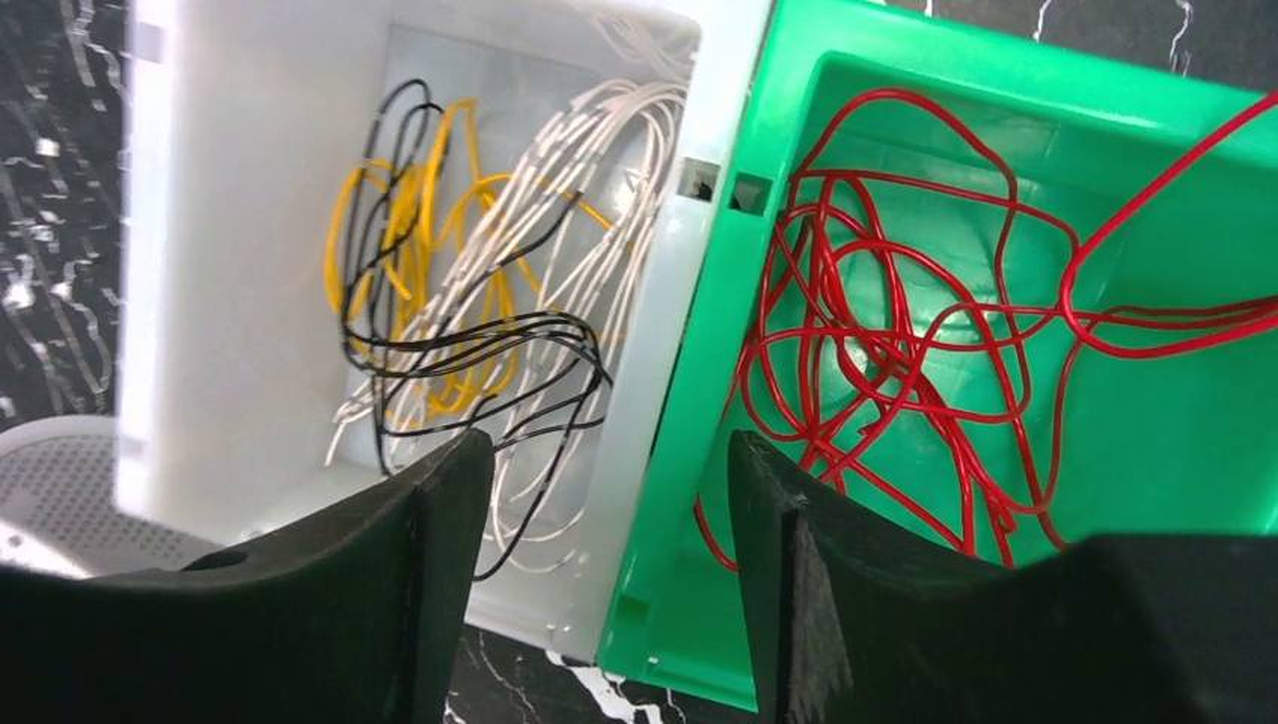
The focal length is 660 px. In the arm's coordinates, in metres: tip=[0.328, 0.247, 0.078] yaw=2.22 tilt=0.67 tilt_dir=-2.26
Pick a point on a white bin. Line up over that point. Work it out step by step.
White bin: pixel (264, 74)
Where the gripper would land: (605, 446)
Error right in the picture ≈ -0.079 m
Error up in the picture ≈ 0.083 m
Picture right, in the arm's axes = (cos(yaw), sin(yaw)) = (cos(2.22), sin(2.22)) = (-0.605, 0.797)
Picture up, in the arm's axes = (-sin(yaw), cos(yaw)) = (-0.797, -0.605)
Move = error right · picture right + error up · picture up = -0.079 · (-0.605, 0.797) + 0.083 · (-0.797, -0.605) = (-0.018, -0.113) m
Goal = tip + move = (0.328, 0.247) + (-0.018, -0.113) = (0.310, 0.134) m
Length of the move = √((-0.018)² + (-0.113)²) = 0.114 m
Lined up before the move (within 0.02 m)? 0.114 ≥ 0.02, so no
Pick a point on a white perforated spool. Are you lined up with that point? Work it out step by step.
White perforated spool: pixel (50, 478)
Where the gripper would land: (605, 446)
Error right in the picture ≈ -0.233 m
Error up in the picture ≈ -0.045 m
Picture right, in the arm's axes = (cos(yaw), sin(yaw)) = (cos(2.22), sin(2.22)) = (-0.605, 0.797)
Picture up, in the arm's axes = (-sin(yaw), cos(yaw)) = (-0.797, -0.605)
Move = error right · picture right + error up · picture up = -0.233 · (-0.605, 0.797) + (-0.045) · (-0.797, -0.605) = (0.177, -0.158) m
Goal = tip + move = (0.328, 0.247) + (0.177, -0.158) = (0.505, 0.089) m
Length of the move = √(0.177² + (-0.158)²) = 0.237 m
Lined up (within 0.02 m)? 0.237 ≥ 0.02, so no
